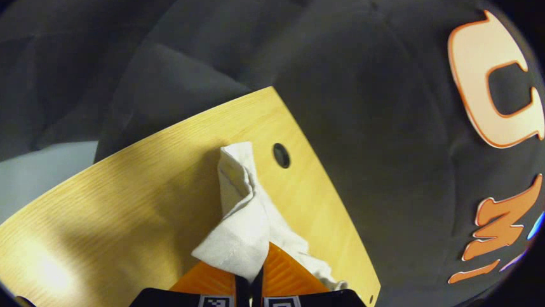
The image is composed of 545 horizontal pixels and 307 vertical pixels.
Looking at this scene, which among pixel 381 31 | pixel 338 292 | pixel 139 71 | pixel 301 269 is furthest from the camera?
pixel 139 71

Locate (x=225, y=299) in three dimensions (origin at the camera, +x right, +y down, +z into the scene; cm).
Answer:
(-1.7, 6.8, 6.1)

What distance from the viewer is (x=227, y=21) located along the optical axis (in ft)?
0.907

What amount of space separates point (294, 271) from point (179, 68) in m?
0.429

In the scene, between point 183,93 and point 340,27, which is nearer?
point 340,27

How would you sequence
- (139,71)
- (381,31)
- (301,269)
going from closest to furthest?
(301,269), (381,31), (139,71)

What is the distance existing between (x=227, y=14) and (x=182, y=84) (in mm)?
183

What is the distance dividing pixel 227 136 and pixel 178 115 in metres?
0.150

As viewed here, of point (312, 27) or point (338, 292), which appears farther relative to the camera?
point (312, 27)

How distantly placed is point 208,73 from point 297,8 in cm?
22.6

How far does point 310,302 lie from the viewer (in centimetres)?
6.0

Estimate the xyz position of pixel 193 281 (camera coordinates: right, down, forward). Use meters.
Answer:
(-0.037, 0.074, 0.077)

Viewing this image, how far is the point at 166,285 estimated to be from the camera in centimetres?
12.8

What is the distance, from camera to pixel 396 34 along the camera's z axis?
20.1 centimetres

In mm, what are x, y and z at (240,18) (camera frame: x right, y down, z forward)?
(-46, -257, 268)

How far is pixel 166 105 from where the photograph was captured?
1.118 ft

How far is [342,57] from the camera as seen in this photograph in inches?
10.31

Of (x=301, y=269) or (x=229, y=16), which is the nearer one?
(x=301, y=269)

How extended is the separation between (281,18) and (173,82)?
251mm

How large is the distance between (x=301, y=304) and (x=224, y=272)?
4.9 cm

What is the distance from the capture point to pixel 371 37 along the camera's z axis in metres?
0.223

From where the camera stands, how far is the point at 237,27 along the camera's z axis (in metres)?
0.281

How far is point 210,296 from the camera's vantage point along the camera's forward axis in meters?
0.061
